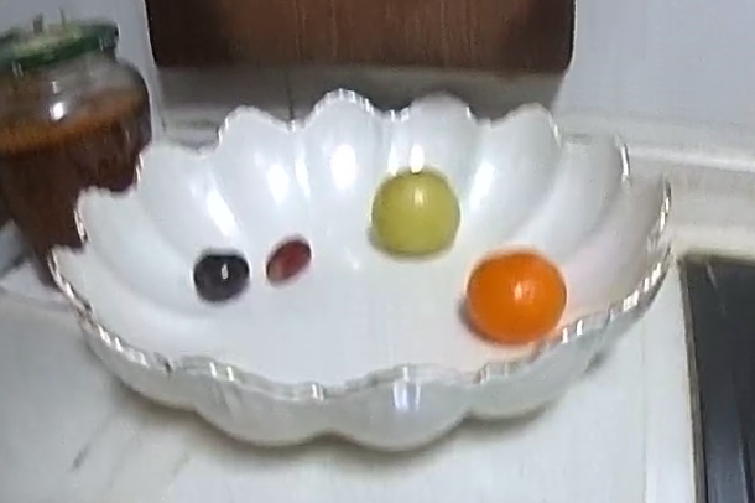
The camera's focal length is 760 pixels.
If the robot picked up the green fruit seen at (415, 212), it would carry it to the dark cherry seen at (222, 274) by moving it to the left in the frame.
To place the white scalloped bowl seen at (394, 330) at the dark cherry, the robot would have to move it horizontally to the left in the image.
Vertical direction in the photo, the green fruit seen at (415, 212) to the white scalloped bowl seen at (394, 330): down.
